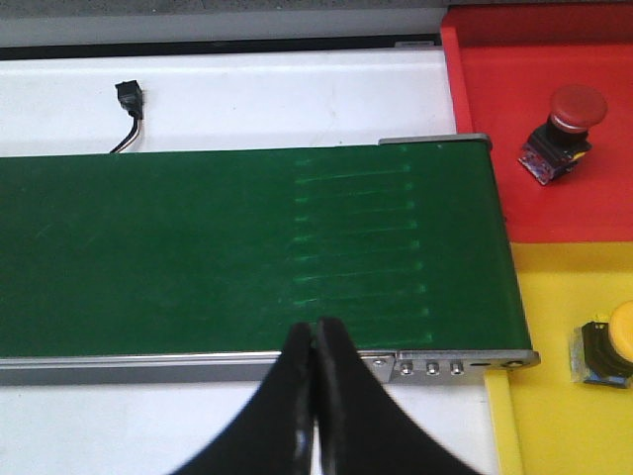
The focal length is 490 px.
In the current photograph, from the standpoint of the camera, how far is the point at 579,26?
457 mm

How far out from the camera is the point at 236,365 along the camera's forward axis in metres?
0.292

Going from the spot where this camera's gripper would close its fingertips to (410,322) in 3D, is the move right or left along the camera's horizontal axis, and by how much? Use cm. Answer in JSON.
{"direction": "right", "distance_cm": 5.5}

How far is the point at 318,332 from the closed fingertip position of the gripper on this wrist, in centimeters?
1.4

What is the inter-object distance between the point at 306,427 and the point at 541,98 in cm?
45.3

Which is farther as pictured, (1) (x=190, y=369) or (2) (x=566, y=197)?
(2) (x=566, y=197)

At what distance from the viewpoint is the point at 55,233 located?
329mm

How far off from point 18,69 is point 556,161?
20.55 inches

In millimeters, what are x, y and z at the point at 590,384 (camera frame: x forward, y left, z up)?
(325, -184, -105)

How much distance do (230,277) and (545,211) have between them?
255 mm

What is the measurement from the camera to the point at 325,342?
0.325 feet

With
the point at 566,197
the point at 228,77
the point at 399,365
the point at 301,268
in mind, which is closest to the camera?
the point at 399,365

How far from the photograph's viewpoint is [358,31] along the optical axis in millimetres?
488

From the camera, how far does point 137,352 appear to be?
0.288 m

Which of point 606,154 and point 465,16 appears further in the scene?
point 465,16

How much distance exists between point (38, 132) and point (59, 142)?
2.8 cm

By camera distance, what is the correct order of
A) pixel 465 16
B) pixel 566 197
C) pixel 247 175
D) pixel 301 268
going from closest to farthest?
pixel 301 268 < pixel 247 175 < pixel 566 197 < pixel 465 16

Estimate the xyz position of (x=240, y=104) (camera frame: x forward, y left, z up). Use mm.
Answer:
(470, 70, 117)

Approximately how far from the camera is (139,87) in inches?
18.77

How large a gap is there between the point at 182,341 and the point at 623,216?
1.124 feet

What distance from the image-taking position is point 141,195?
34.0 centimetres

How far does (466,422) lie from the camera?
0.321 metres

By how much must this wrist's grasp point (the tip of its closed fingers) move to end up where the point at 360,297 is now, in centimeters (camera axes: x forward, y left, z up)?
(17.9, -2.6, -1.2)

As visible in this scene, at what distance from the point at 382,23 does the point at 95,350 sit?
0.383 metres

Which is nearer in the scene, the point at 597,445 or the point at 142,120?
the point at 597,445

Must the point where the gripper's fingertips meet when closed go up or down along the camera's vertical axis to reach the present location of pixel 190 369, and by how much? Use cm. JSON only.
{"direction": "down", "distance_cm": 5.6}

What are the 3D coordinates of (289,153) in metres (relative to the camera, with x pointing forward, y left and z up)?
(0.349, 0.017, 0.052)
